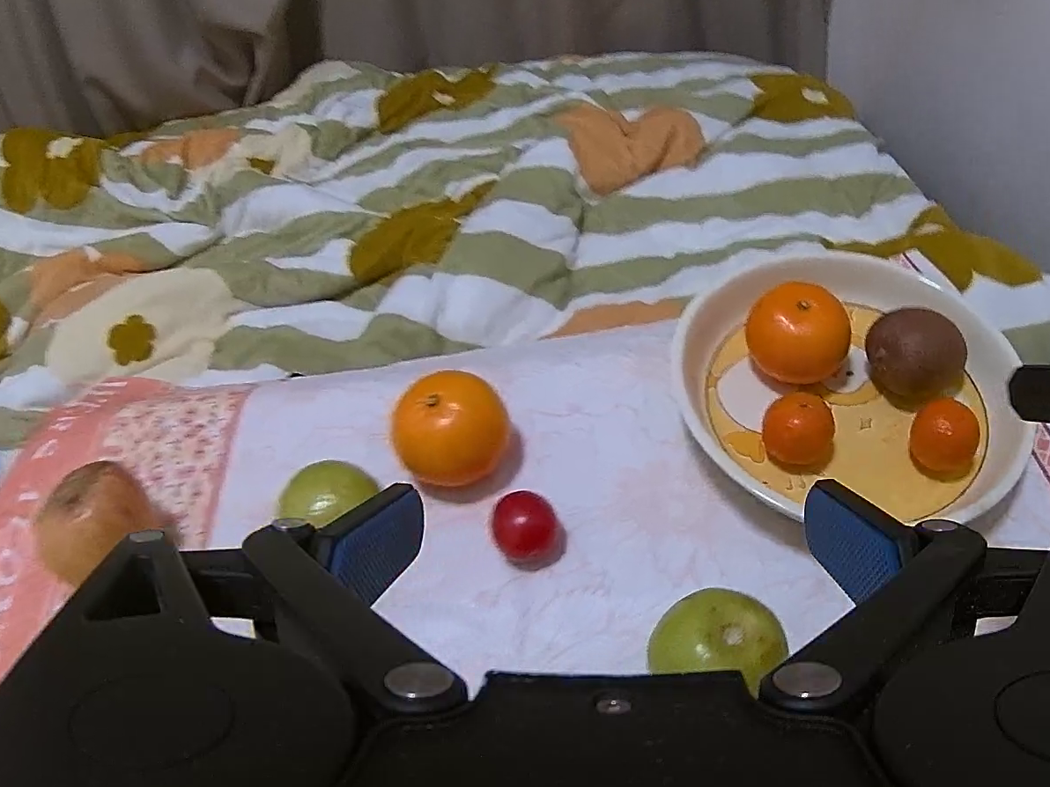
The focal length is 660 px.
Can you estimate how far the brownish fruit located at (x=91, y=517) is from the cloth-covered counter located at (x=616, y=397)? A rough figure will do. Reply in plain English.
About 28 cm.
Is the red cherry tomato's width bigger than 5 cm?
No.
